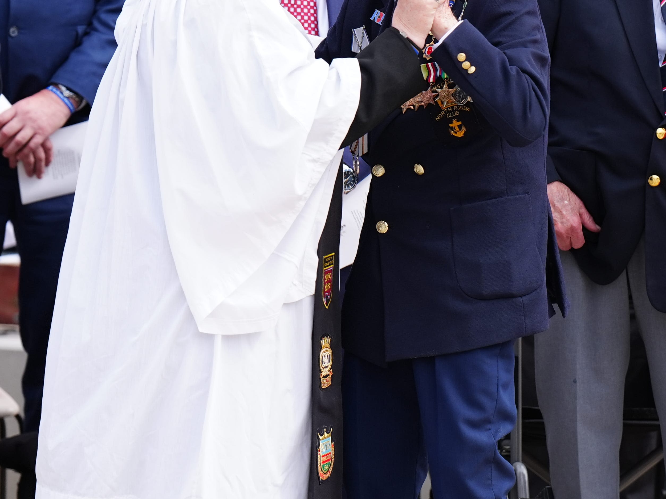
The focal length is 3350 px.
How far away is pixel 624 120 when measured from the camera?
8.61m

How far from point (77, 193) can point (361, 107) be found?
73 centimetres

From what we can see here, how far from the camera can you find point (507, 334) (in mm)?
7750

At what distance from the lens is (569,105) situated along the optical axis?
347 inches

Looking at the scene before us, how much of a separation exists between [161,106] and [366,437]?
103 centimetres

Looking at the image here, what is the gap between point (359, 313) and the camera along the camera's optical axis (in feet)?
26.4

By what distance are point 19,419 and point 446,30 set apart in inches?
173

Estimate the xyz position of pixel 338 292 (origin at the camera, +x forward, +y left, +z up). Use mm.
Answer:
(7995, -14, -103)

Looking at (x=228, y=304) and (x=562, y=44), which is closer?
(x=228, y=304)

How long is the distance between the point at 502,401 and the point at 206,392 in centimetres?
80

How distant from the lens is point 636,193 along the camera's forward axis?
855 centimetres

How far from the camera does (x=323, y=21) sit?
10.0 metres

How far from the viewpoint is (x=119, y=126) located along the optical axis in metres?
7.69

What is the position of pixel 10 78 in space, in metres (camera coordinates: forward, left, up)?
(10.47, 1.01, 0.53)

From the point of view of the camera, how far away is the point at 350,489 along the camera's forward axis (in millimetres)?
8056

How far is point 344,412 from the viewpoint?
811cm

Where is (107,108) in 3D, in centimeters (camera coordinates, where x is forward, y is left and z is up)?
(773, 52, 33)

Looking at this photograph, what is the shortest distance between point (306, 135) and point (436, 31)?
378mm

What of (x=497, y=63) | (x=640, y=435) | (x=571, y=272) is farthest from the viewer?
(x=640, y=435)

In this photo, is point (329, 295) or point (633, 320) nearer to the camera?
point (329, 295)

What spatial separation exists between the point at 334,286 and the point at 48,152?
7.90ft

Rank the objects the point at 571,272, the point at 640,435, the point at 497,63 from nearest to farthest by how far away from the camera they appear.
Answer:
the point at 497,63
the point at 571,272
the point at 640,435
